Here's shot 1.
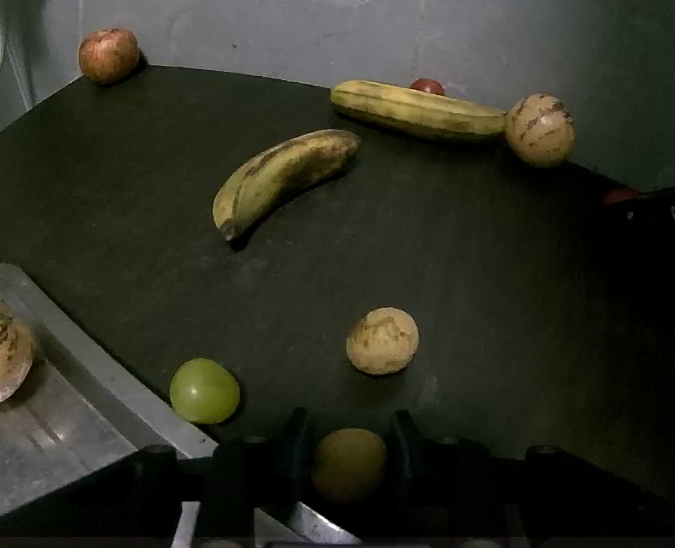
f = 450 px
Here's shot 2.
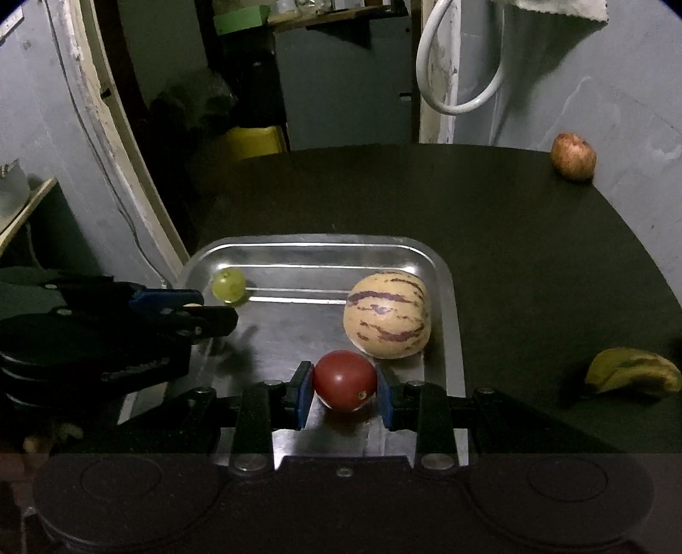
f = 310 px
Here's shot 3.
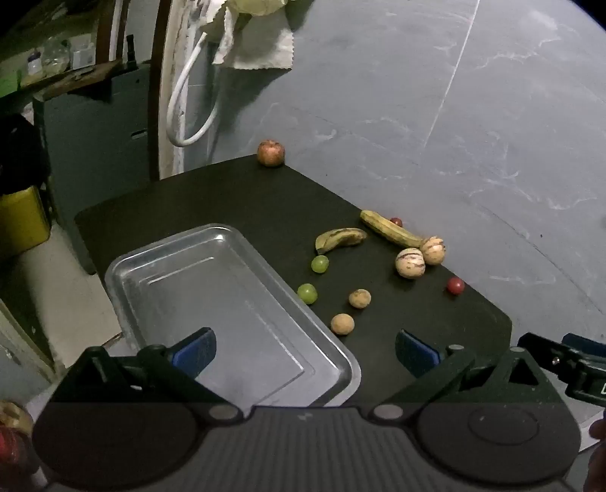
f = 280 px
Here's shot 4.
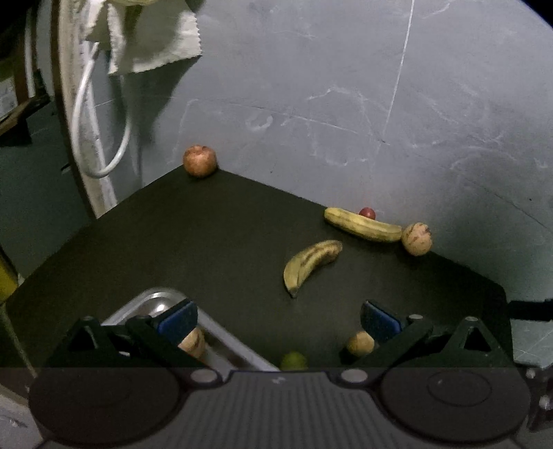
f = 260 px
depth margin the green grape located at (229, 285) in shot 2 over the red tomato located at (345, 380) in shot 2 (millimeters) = 85
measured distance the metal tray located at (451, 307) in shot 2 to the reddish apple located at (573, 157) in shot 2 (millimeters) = 288
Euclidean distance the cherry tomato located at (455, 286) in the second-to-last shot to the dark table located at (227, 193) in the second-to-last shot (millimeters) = 450
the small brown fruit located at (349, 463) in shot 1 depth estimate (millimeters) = 138
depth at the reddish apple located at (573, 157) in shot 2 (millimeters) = 290
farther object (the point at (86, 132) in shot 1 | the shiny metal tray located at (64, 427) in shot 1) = point at (86, 132) in shot 1
